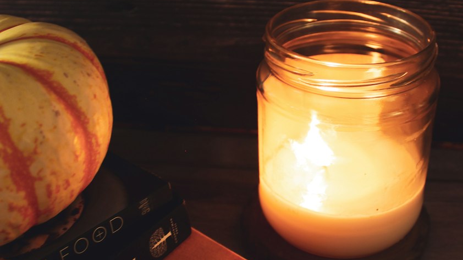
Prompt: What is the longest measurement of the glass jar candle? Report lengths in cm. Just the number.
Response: 11.1

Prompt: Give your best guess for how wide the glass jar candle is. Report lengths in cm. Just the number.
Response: 7.4

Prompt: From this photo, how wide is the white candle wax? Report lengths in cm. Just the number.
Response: 7.0

